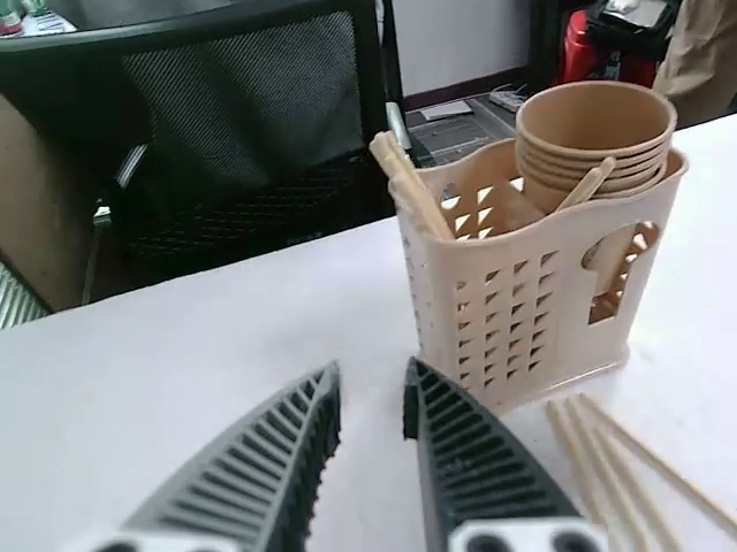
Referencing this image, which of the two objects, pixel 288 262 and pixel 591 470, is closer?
pixel 591 470

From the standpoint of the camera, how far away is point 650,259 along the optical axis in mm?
294

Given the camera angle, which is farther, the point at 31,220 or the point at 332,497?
the point at 31,220

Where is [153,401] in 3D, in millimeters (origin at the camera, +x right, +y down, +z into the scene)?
(-162, 95, 393)

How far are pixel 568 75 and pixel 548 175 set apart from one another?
1799 mm

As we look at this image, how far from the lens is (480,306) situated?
26.3cm

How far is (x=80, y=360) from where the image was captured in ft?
1.433

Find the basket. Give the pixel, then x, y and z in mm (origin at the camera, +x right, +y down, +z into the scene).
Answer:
[518,312], at (80, 19, 277)

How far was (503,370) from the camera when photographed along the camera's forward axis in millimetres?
317

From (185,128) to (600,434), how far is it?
1.901 ft

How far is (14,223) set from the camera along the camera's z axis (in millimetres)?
1011

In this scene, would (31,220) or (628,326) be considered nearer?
(628,326)

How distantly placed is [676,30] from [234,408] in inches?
53.37

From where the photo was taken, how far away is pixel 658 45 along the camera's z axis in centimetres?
154.2

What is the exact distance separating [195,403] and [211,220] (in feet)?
1.522

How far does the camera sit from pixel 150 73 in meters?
0.568

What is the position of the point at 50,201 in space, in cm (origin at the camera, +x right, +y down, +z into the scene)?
(-71.5, -16.6, 116.9)

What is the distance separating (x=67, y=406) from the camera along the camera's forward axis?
40.1 centimetres
